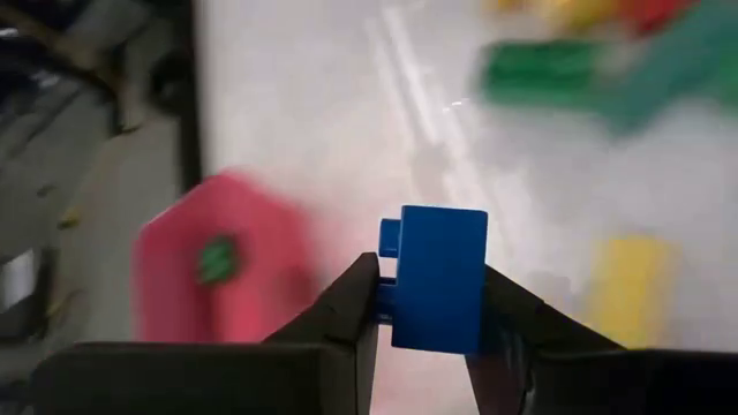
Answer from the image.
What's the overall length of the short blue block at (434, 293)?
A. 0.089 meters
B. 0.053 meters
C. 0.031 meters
C. 0.031 meters

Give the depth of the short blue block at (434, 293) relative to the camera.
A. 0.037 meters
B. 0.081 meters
B. 0.081 meters

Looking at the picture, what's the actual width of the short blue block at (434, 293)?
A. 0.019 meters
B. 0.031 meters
A. 0.019 meters

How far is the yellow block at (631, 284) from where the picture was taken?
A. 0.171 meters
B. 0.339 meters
A. 0.171 meters

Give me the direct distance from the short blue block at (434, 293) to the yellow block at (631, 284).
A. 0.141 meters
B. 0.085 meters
A. 0.141 meters

